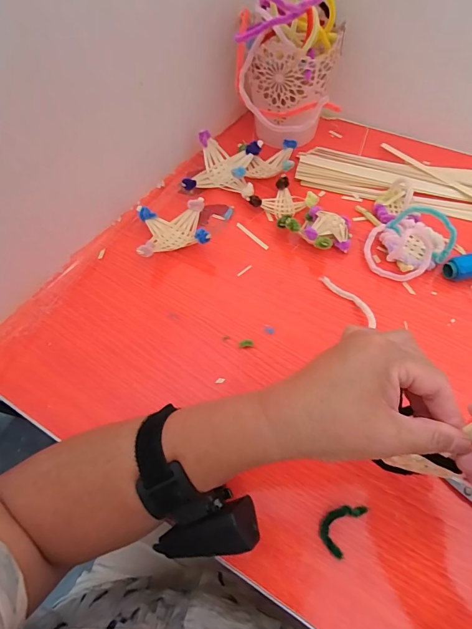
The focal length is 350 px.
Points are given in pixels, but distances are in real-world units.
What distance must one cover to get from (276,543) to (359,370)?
0.563ft

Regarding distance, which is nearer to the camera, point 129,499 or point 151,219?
point 129,499

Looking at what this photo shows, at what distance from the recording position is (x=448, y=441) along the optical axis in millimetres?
209

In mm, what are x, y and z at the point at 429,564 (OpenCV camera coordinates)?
(149, 192, 272)

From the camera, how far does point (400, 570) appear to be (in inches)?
10.72

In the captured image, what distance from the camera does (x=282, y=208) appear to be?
470 mm

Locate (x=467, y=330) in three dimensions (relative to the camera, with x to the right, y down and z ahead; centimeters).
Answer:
(24.0, 1.6, 36.7)

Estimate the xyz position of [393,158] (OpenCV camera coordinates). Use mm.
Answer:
(228, -226, 513)

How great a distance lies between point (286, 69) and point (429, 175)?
0.767 ft

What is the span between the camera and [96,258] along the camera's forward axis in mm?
441

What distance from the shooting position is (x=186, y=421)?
0.24 metres

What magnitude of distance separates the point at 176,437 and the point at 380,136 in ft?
1.76

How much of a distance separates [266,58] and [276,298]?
11.80 inches

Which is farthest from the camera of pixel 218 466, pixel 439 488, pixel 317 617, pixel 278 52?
pixel 278 52

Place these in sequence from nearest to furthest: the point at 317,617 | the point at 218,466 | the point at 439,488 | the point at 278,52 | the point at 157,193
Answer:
the point at 218,466 → the point at 317,617 → the point at 439,488 → the point at 278,52 → the point at 157,193

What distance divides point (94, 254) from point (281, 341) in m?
0.26

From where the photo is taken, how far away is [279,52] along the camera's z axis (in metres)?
0.42

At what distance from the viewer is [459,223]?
445 millimetres

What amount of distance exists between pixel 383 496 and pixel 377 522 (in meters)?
0.02

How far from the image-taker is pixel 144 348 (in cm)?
37.6

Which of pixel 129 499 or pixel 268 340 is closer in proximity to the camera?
pixel 129 499

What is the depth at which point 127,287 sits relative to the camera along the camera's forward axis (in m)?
0.43
